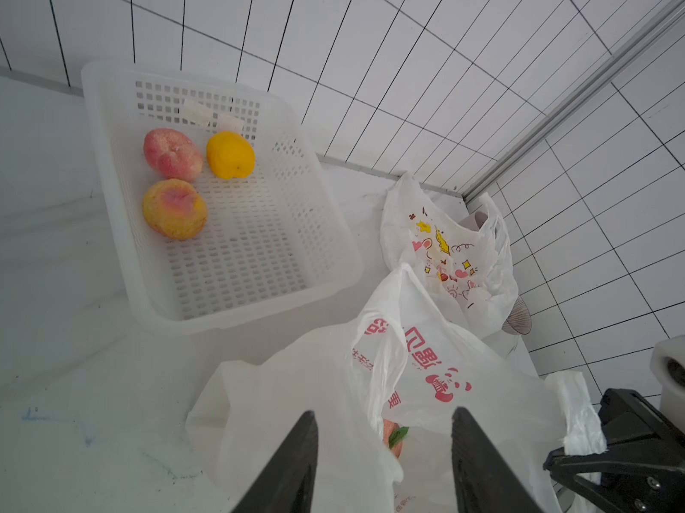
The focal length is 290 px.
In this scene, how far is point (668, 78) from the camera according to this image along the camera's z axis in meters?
0.520

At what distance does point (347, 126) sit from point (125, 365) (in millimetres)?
546

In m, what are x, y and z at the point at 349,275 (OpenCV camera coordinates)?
(0.013, 0.025, 0.409)

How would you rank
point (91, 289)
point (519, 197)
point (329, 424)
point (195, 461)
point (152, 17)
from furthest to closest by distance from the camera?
point (519, 197) > point (152, 17) > point (91, 289) > point (195, 461) > point (329, 424)

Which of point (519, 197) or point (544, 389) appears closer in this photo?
point (544, 389)

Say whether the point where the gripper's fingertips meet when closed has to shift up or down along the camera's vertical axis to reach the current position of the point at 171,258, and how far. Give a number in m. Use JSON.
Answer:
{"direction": "up", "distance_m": 0.048}

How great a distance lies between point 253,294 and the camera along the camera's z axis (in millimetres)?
437

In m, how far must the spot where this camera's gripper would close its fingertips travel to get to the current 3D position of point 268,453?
0.141

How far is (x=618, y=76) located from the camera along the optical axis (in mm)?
595

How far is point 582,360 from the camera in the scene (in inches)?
24.28

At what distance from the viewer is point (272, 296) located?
0.447 m

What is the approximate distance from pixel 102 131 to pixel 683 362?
53.5 cm

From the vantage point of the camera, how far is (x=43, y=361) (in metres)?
0.315

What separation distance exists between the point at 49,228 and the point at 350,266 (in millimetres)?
349

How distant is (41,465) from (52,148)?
33.5 centimetres

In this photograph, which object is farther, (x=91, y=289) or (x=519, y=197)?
(x=519, y=197)

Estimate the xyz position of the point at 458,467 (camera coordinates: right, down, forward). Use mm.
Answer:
(34, 58, 81)

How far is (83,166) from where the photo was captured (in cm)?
41.2

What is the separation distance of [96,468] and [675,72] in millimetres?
1069

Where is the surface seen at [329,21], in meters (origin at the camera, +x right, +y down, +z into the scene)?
(-0.018, -0.356, 0.471)

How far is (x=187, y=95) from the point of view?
453 millimetres

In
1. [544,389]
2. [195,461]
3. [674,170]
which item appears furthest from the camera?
[674,170]

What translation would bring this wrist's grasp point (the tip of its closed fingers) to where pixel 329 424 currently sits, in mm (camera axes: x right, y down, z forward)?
(-17, 37, 67)

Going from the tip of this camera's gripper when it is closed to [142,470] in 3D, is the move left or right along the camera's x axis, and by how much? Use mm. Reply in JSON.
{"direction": "left", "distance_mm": 205}

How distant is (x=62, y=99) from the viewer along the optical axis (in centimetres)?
44.3

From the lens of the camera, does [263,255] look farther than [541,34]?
No

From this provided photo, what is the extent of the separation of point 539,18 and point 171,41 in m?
0.630
